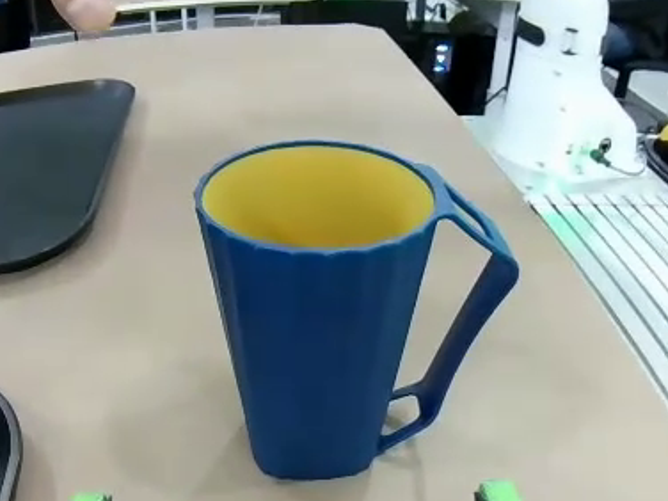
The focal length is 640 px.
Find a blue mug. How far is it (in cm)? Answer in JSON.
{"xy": [331, 313], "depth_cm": 19.5}
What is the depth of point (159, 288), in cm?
36.0
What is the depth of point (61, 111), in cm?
58.5
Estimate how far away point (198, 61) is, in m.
0.703
